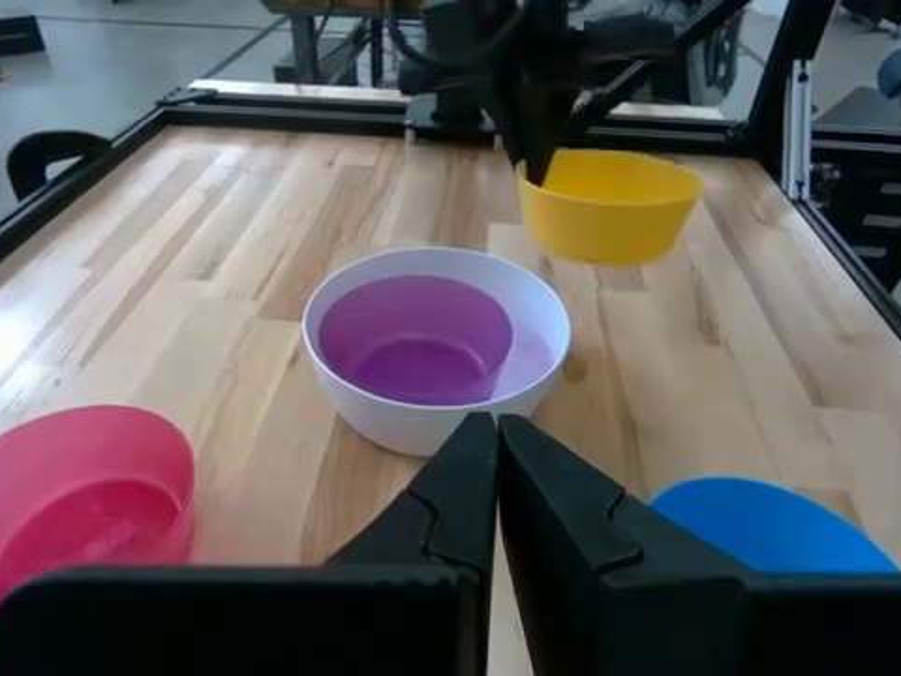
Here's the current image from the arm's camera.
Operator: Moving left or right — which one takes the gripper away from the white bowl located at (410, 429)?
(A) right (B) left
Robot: A
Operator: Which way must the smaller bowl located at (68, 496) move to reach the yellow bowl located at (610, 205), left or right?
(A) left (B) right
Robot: B
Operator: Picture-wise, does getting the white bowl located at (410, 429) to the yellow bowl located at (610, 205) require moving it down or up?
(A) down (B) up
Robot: B
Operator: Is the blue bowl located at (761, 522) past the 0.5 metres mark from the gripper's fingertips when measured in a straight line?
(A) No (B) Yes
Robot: A
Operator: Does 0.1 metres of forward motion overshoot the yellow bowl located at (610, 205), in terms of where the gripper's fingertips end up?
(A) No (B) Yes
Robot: A
